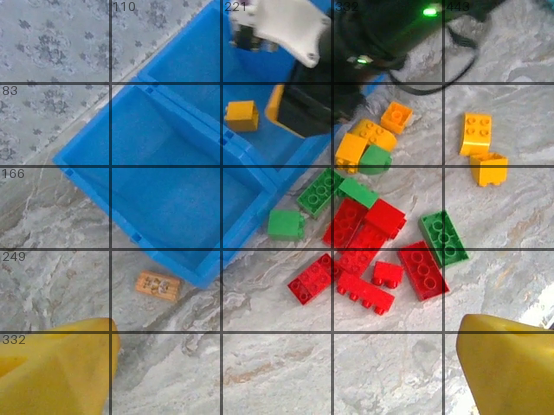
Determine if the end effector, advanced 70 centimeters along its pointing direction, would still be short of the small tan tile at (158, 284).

no

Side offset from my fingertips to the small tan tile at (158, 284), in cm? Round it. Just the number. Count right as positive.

-17

